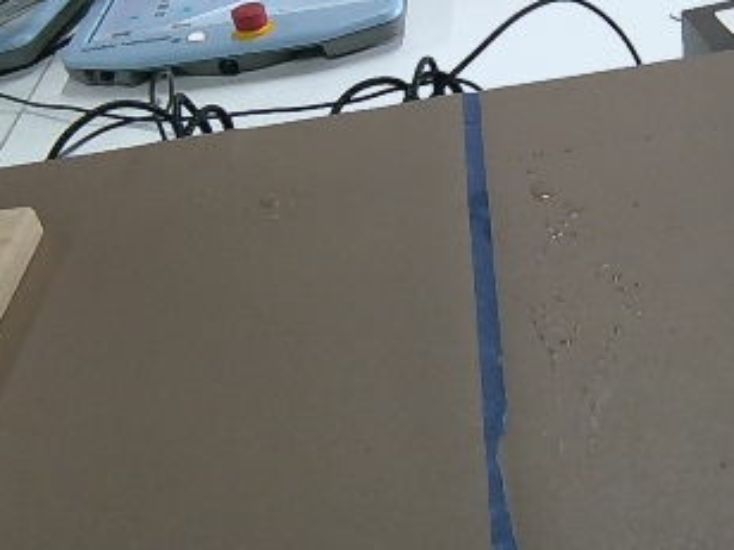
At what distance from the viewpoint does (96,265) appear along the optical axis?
1.881ft

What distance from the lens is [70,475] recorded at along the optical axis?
0.46 meters

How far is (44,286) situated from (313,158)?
15.3cm

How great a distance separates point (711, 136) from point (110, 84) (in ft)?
1.92

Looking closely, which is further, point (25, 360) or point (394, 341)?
point (25, 360)

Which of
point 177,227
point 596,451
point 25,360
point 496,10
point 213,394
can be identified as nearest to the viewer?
point 596,451

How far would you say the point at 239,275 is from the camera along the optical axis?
0.54m

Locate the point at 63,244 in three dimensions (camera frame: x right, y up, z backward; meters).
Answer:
(-0.157, 0.017, -0.595)

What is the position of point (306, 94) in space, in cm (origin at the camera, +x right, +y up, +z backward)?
(-4.8, 14.6, -88.9)

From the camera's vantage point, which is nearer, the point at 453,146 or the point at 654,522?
the point at 654,522

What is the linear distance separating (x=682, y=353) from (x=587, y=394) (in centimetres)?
4.4

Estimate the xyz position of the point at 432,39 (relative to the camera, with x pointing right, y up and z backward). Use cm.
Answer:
(5.5, 20.0, -92.6)

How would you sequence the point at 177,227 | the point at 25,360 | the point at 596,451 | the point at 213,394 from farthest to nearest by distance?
the point at 177,227 > the point at 25,360 > the point at 213,394 > the point at 596,451

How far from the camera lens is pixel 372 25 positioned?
912 mm

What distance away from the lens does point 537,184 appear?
1.798ft

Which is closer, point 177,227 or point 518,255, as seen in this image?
point 518,255

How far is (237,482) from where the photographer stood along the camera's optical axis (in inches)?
17.21

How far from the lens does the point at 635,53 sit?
783 millimetres

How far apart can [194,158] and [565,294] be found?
25.4 cm

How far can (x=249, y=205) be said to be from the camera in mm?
588

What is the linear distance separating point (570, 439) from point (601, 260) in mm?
108

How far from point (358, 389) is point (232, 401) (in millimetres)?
54

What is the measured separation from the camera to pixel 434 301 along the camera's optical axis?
496mm
